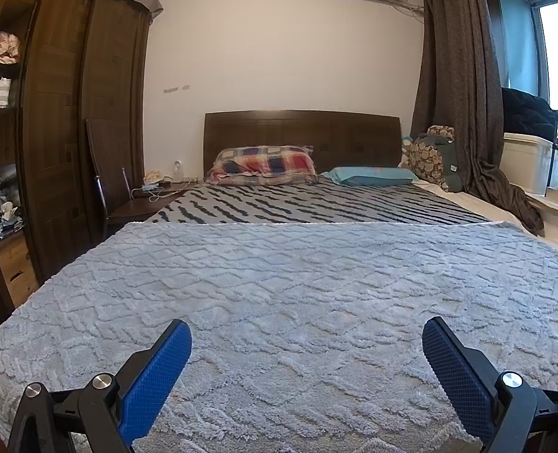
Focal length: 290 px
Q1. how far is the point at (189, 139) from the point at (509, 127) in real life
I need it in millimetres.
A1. 2158 mm

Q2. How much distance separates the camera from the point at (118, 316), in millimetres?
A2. 411 mm

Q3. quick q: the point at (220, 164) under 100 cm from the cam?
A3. nope

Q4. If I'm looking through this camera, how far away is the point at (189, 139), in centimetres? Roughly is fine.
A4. 203 cm

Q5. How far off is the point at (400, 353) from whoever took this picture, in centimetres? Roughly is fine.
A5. 32 cm

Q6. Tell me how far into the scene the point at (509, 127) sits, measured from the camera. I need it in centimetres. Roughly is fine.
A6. 115 cm

